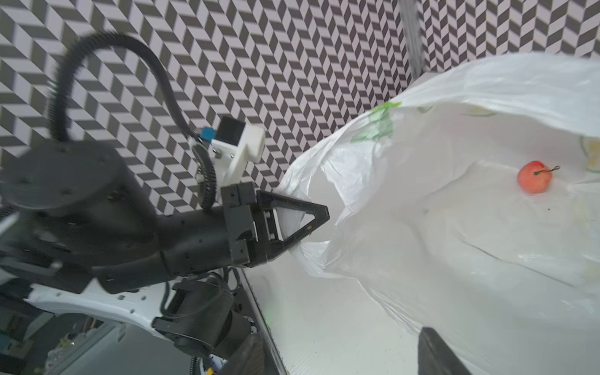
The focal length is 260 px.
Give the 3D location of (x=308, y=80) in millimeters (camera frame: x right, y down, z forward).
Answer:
(24, -253, 655)

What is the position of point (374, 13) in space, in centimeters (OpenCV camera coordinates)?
(19.5, -42.2, 66.1)

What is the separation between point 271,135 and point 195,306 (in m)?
0.423

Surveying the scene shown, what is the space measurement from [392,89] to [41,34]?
30.17 inches

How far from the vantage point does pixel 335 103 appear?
704 mm

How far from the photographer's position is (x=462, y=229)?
37.5cm

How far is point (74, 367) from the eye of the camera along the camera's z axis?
549 mm

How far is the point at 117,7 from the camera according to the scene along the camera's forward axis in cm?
44.7

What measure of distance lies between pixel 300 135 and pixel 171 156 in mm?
312

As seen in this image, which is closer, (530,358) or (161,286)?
(530,358)

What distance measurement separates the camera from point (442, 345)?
77 mm

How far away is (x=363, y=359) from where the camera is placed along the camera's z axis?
32.6 centimetres

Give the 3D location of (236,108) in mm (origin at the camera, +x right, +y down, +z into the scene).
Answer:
(-143, -168, 601)

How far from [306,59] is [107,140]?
0.452 metres

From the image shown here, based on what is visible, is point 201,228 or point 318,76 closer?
point 201,228

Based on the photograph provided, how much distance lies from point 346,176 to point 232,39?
454 millimetres

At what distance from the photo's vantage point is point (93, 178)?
0.166 m

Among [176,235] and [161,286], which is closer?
[176,235]

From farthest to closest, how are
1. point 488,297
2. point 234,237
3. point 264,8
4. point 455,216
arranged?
point 264,8 > point 455,216 > point 488,297 > point 234,237

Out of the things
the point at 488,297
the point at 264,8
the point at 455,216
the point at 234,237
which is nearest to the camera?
the point at 234,237

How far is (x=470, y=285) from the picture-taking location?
324 millimetres

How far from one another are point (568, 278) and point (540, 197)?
11.9cm

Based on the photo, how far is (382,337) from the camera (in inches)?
13.08
